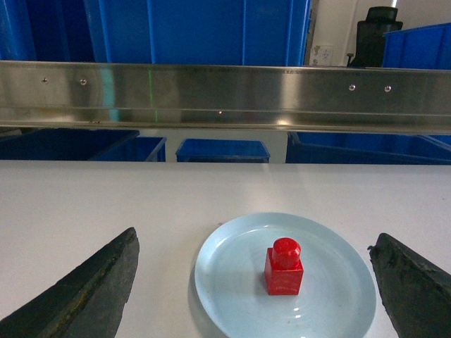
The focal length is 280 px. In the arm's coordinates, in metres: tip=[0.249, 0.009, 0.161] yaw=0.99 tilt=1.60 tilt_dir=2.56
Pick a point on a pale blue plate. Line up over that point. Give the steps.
Pale blue plate: at (225, 275)
Where the gripper would land: below the image
Gap right in the image ≈ -0.015 m
Gap up in the image ≈ 0.143 m
Image right, in the arm's axes = (cos(yaw), sin(yaw)) = (cos(0.99), sin(0.99)) = (0.549, 0.836)
Image up, in the arm's axes = (-sin(yaw), cos(yaw)) = (-0.836, 0.549)
Move = gap right × image right + gap up × image up = -0.015 × (0.549, 0.836) + 0.143 × (-0.836, 0.549) = (-0.128, 0.066) m
Goal = tip + move = (0.249, 0.009) + (-0.128, 0.066) = (0.121, 0.075) m
Length of the move = √((-0.128)² + 0.066²) = 0.144 m
Lined up before the move (within 0.02 m)? 0.144 ≥ 0.02, so no
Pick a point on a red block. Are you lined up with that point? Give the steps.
Red block: at (283, 267)
Where the gripper would land: below the image
Gap right in the image ≈ 0.042 m
Gap up in the image ≈ 0.123 m
Image right, in the arm's axes = (cos(yaw), sin(yaw)) = (cos(0.99), sin(0.99)) = (0.549, 0.836)
Image up, in the arm's axes = (-sin(yaw), cos(yaw)) = (-0.836, 0.549)
Move = gap right × image right + gap up × image up = 0.042 × (0.549, 0.836) + 0.123 × (-0.836, 0.549) = (-0.080, 0.103) m
Goal = tip + move = (0.249, 0.009) + (-0.080, 0.103) = (0.169, 0.112) m
Length of the move = √((-0.080)² + 0.103²) = 0.130 m
Lined up (within 0.02 m)? 0.130 ≥ 0.02, so no
